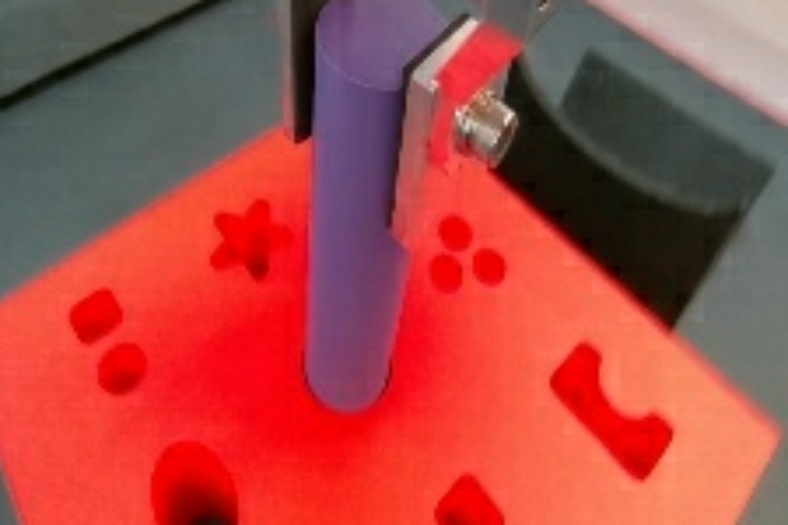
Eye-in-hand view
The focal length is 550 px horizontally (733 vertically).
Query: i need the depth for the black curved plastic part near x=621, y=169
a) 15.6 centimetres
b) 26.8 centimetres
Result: b)
